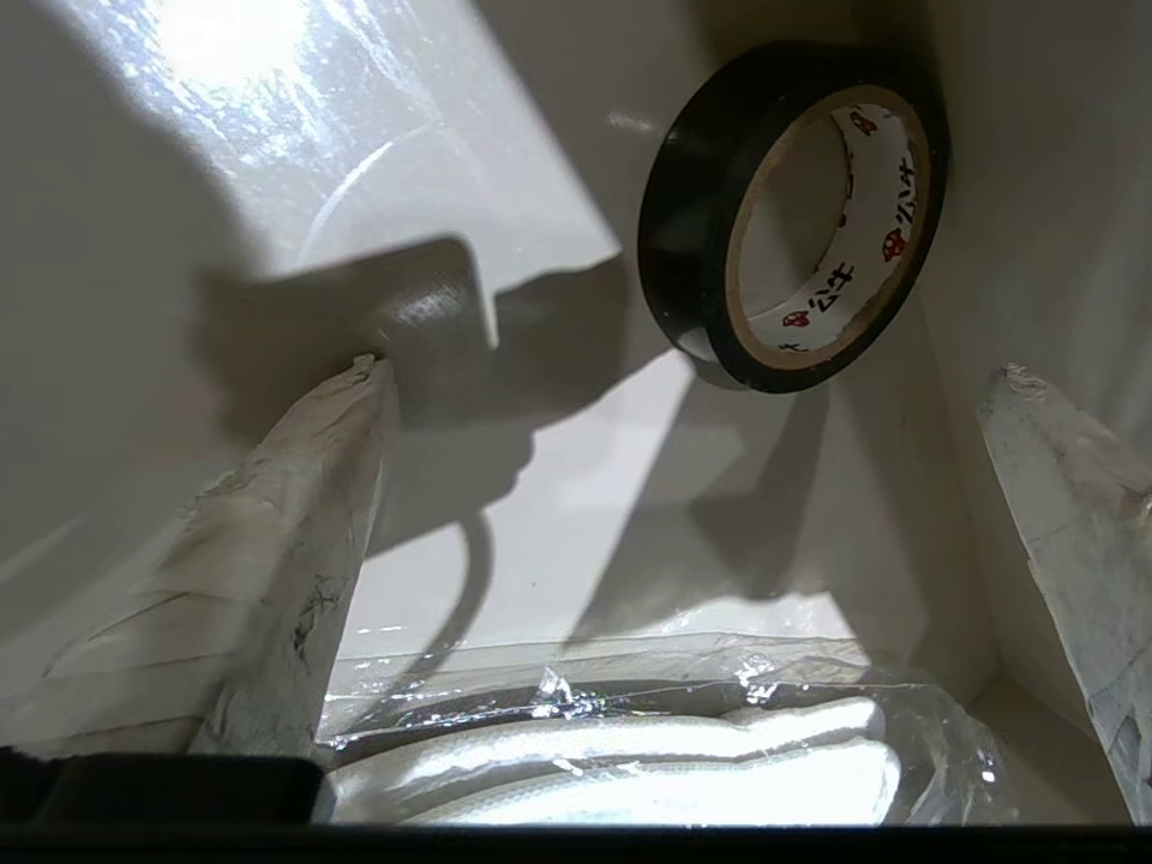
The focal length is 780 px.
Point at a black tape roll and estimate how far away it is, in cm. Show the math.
Location: (792, 85)
Opposite edges: (723, 368), (857, 48)
Span in the image = √((857 − 723)² + (368 − 48)²) = 347 px
Physical span ≈ 6.1 cm
Depth = focal length × physical span ÷ span in the image = 780 × 6.1 ÷ 347 = 13.7 cm
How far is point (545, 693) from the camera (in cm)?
17.6
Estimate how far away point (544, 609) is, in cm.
17.3
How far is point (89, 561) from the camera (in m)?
0.114
